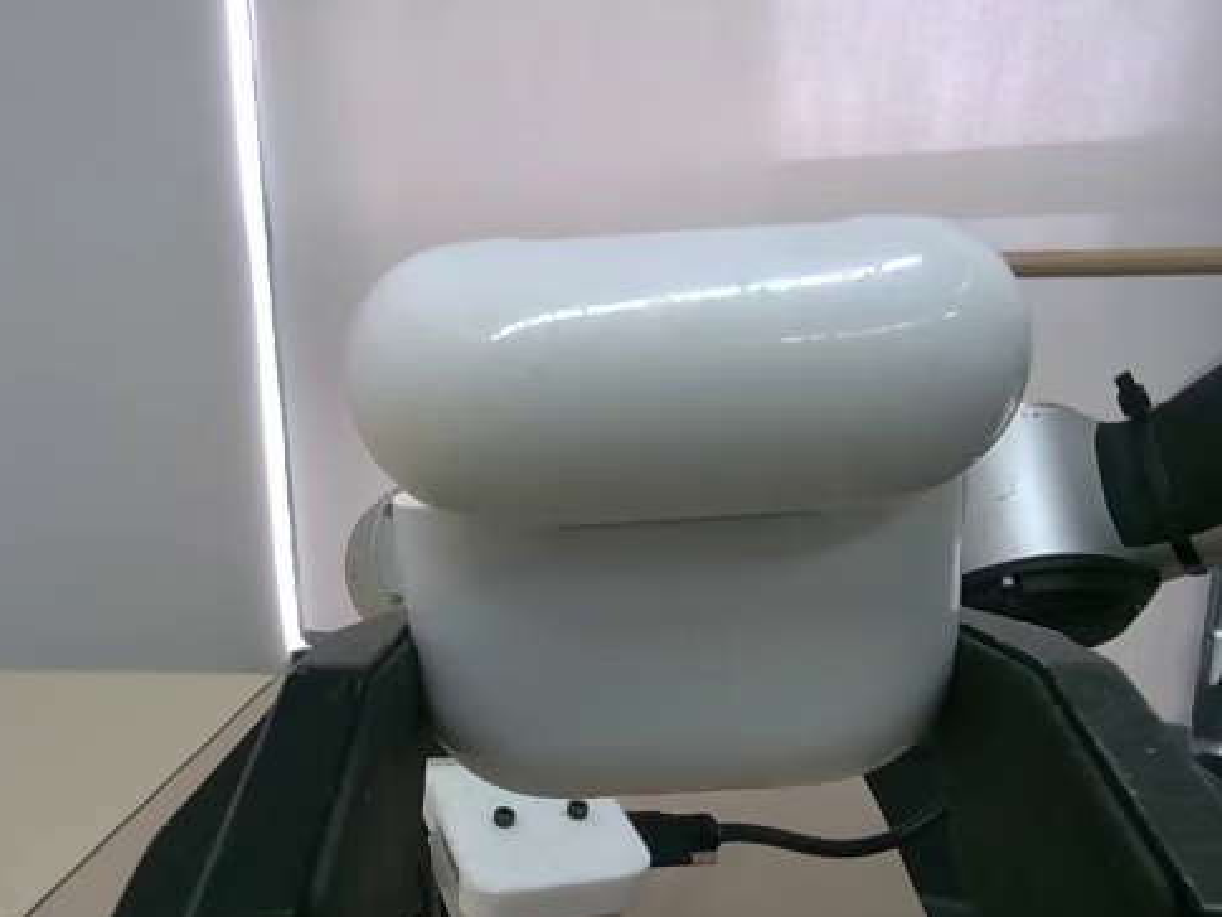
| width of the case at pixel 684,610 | 4.9 cm. |
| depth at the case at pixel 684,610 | 8.6 cm. |
